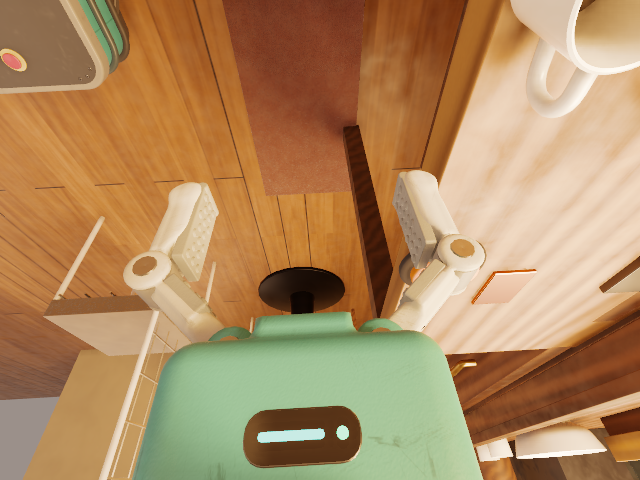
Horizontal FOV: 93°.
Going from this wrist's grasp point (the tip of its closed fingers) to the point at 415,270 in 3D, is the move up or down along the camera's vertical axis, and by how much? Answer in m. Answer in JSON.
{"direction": "down", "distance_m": 0.057}

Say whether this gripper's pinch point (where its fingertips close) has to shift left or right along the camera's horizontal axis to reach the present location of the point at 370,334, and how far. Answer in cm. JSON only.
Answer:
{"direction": "right", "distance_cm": 1.6}

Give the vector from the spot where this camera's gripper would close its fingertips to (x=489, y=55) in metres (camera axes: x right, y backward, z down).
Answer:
(0.122, -0.090, -0.107)

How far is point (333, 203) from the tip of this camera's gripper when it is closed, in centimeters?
137.4

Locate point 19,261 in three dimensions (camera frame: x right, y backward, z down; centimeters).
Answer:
(-169.1, -171.6, 12.1)

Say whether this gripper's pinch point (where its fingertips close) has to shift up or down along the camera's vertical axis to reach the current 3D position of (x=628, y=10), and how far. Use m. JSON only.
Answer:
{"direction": "up", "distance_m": 0.105}

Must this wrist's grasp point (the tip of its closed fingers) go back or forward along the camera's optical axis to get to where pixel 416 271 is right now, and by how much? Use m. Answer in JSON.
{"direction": "forward", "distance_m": 0.262}

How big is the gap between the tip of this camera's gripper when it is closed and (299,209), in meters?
1.393

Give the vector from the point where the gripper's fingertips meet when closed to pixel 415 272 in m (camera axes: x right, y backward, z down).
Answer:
(0.126, -0.263, 0.060)

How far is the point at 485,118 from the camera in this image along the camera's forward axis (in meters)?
0.244

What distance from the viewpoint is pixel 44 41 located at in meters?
0.681

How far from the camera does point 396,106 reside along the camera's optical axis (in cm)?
111.8

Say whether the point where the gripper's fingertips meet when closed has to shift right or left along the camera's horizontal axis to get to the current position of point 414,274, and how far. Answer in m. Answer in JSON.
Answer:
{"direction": "right", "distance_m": 0.125}

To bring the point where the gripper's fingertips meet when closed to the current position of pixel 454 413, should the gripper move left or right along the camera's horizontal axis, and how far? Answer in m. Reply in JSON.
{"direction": "right", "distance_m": 0.029}

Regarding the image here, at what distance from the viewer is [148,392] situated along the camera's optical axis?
2.493m

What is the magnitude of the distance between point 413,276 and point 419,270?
0.015m

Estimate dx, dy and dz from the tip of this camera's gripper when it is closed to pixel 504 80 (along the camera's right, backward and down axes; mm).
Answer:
(140, -103, -97)

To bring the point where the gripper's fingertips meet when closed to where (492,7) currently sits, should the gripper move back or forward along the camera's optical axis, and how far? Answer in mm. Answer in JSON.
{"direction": "forward", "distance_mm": 77}
